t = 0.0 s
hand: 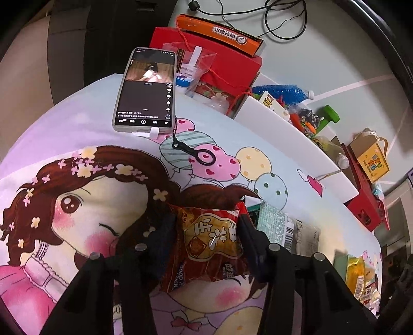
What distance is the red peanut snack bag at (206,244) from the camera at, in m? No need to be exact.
0.10 meters

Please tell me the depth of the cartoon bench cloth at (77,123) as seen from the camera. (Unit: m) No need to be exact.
0.14 meters

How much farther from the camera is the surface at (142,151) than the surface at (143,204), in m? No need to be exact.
0.03 meters

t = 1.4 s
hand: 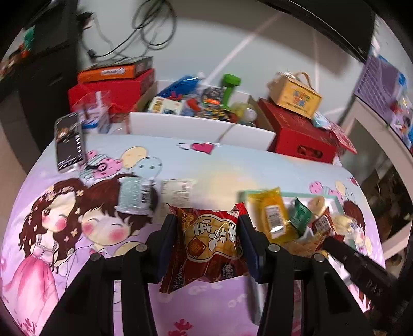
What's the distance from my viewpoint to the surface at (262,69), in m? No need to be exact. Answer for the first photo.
0.45 meters

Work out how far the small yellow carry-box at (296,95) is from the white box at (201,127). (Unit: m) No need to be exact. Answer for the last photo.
0.45 meters

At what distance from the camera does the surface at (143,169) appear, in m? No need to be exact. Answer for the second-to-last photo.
0.15 meters

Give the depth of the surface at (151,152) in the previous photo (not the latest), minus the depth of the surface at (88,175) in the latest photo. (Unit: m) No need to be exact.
-0.09 meters

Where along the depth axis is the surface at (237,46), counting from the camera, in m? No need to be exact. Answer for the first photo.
0.29 meters

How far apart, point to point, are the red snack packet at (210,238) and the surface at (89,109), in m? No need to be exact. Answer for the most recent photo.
0.57 meters

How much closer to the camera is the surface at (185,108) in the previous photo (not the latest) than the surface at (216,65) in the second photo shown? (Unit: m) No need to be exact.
0.29 meters

